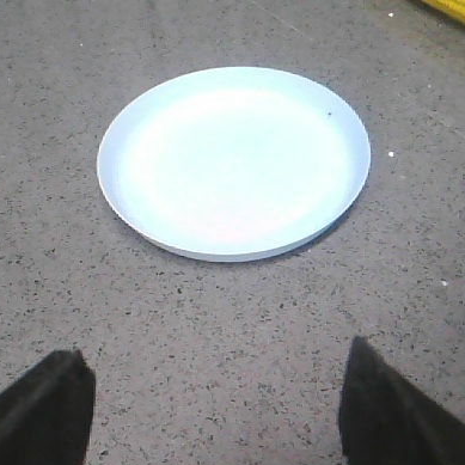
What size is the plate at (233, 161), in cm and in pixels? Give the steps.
Actual size: about 18.3 cm
Opposite edges: (97, 164), (369, 164)
Size in pixels = 369 - 97 = 272 px
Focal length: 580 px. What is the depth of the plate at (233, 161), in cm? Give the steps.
Depth = focal length * actual size / size in pixels = 580 * 18.3 / 272 = 39.0 cm
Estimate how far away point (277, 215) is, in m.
0.38
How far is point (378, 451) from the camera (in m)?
0.10
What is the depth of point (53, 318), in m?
0.35
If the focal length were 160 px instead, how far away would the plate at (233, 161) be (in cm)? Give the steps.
Depth = focal length * actual size / size in pixels = 160 * 18.3 / 272 = 10.8 cm
